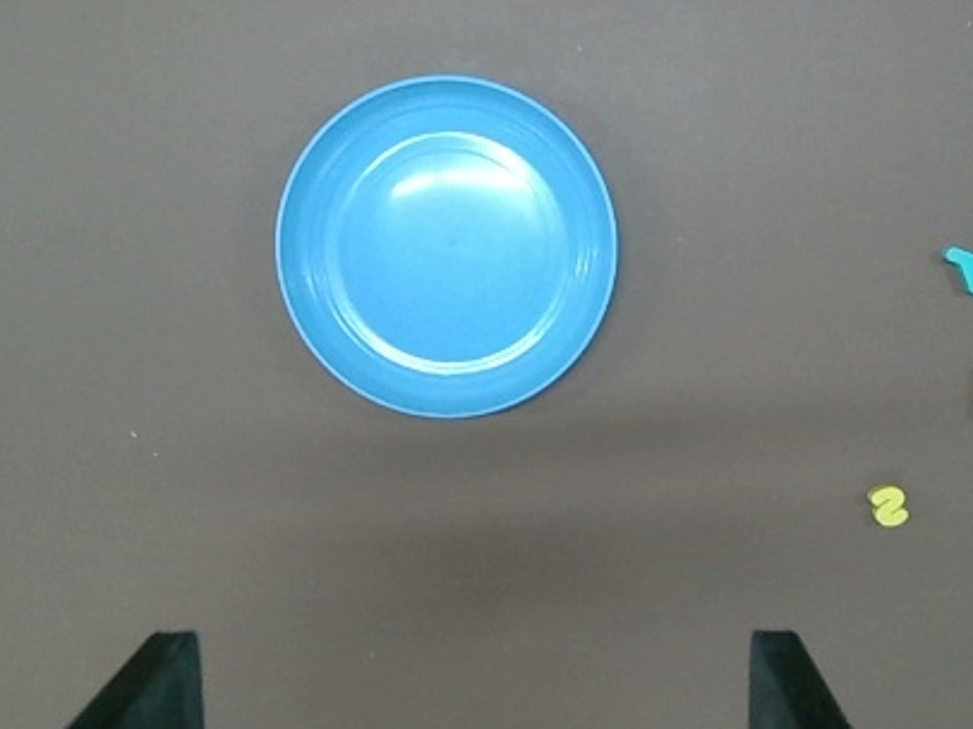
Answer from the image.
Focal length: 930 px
- Is the tool tip left of the blue plate at (446, 217)? True or false?
- False
- In this camera frame, is the blue plate at (446, 217) above or below where the gripper is pointing, i.e. should it move up or down?
- Up in the wrist-cam view.
- How far forward is the blue plate at (446, 217), measured from the fingertips along where the gripper points?
- Still 399 mm.
